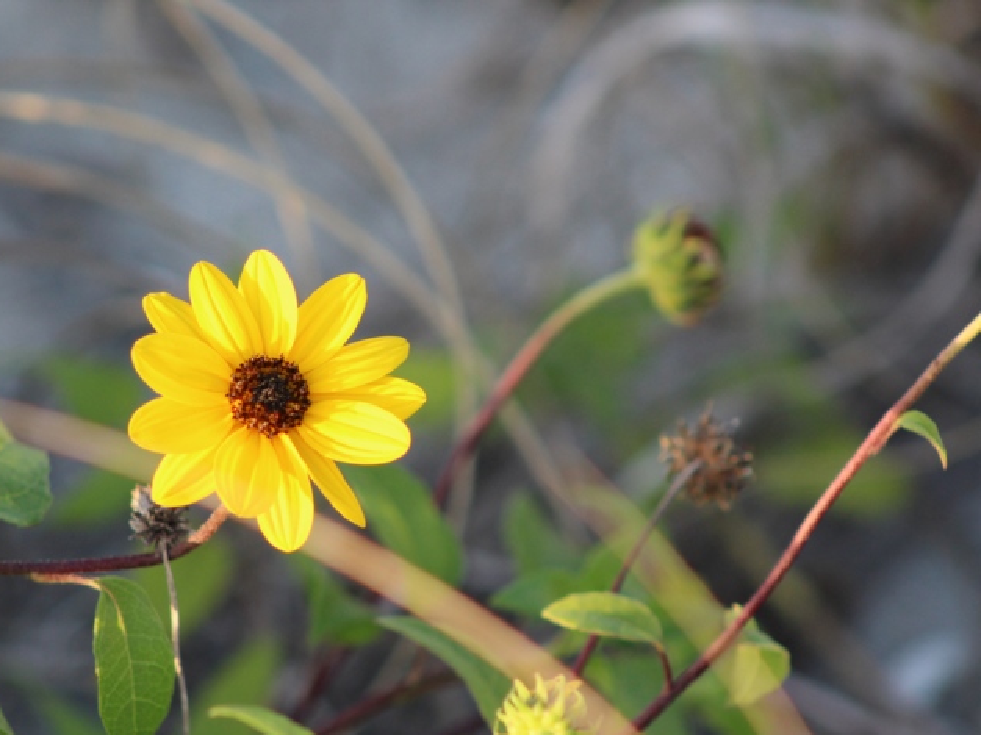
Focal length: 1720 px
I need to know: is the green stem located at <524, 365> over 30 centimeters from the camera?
yes

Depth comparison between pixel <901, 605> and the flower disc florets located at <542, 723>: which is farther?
pixel <901, 605>

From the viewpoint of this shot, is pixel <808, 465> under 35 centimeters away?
no

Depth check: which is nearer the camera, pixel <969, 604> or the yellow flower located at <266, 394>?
the yellow flower located at <266, 394>

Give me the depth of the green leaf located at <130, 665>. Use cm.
33.5 centimeters

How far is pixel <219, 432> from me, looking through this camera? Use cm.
33.9 centimeters

